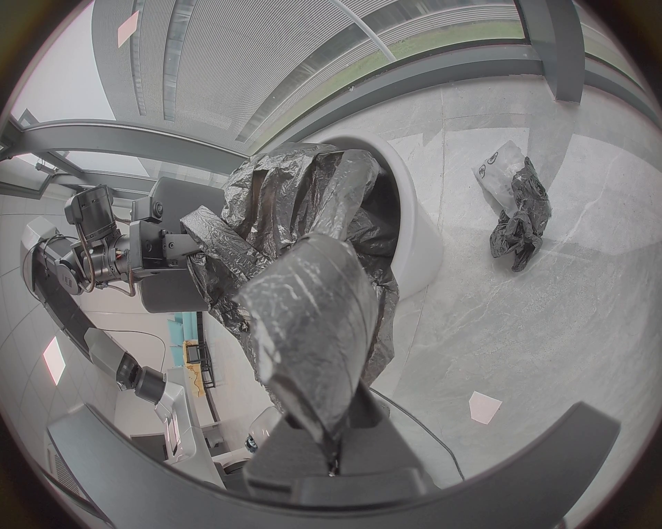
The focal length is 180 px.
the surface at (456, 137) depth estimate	26.2 centimetres
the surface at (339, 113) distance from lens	46.5 centimetres
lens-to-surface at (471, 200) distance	25.7 centimetres
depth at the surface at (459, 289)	27.3 centimetres
